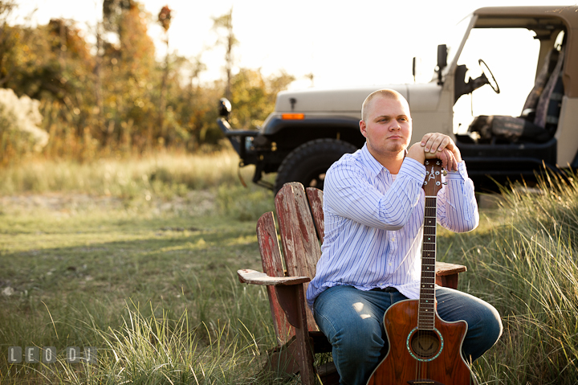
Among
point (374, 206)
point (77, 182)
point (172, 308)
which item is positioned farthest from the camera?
point (77, 182)

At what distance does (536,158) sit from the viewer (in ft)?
18.0

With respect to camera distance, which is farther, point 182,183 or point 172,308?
point 182,183

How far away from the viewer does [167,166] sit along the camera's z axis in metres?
11.3

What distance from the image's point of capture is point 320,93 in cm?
577

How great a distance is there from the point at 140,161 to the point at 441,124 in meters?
8.89

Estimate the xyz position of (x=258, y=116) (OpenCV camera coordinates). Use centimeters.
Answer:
(-122, -301, 1973)

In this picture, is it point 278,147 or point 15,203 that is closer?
point 278,147

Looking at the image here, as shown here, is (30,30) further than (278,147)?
Yes

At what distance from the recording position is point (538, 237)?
124 inches

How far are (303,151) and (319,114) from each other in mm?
551

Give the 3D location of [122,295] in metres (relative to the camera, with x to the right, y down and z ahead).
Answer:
(-1.23, 0.76, 3.70)

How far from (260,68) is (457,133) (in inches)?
674

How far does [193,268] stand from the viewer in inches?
173

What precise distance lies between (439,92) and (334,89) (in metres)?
1.17

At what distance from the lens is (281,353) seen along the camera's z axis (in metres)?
2.35

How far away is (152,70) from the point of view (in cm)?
2505

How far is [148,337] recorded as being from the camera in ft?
7.52

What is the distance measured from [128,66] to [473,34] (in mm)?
20999

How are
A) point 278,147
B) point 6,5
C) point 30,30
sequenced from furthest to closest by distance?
point 30,30 → point 6,5 → point 278,147

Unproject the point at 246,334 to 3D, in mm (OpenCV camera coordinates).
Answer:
(-248, 820, 2889)

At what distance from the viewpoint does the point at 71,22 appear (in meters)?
22.5

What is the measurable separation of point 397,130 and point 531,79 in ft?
14.5
